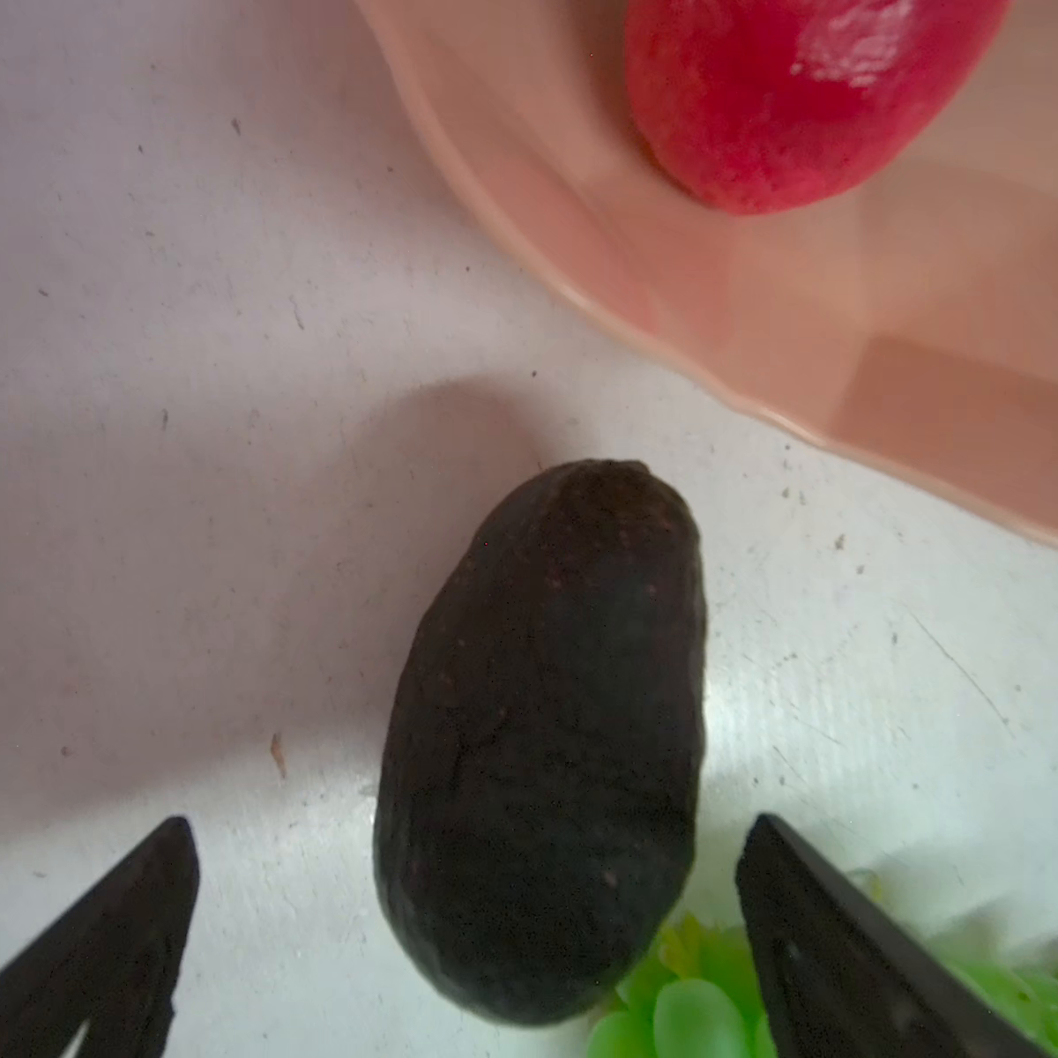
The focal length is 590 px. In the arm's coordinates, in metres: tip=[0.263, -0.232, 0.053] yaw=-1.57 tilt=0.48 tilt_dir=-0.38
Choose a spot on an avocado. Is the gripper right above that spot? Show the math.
Avocado: pixel (536, 733)
Where the gripper would land: (459, 861)
Error right in the picture ≈ 0.011 m
Error up in the picture ≈ 0.021 m
Picture right, in the arm's axes = (cos(yaw), sin(yaw)) = (cos(-1.57), sin(-1.57)) = (0.001, -1.000)
Picture up, in the arm's axes = (-sin(yaw), cos(yaw)) = (1.000, 0.001)
Move = error right × picture right + error up × picture up = 0.011 × (0.001, -1.000) + 0.021 × (1.000, 0.001) = (0.021, -0.011) m
New position = tip + move = (0.263, -0.232) + (0.021, -0.011) = (0.284, -0.243) m
Distance to move = √(0.021² + (-0.011)²) = 0.024 m
Lined up (within 0.02 m)? 0.024 ≥ 0.02, so no
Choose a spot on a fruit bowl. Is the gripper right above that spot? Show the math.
Fruit bowl: pixel (986, 438)
Where the gripper would land: (459, 861)
Error right in the picture ≈ 0.085 m
Error up in the picture ≈ 0.063 m
Picture right, in the arm's axes = (cos(yaw), sin(yaw)) = (cos(-1.57), sin(-1.57)) = (0.001, -1.000)
Picture up, in the arm's axes = (-sin(yaw), cos(yaw)) = (1.000, 0.001)
Move = error right × picture right + error up × picture up = 0.085 × (0.001, -1.000) + 0.063 × (1.000, 0.001) = (0.063, -0.085) m
New position = tip + move = (0.263, -0.232) + (0.063, -0.085) = (0.326, -0.317) m
Distance to move = √(0.063² + (-0.085)²) = 0.106 m
Lined up (within 0.02 m)? 0.106 ≥ 0.02, so no
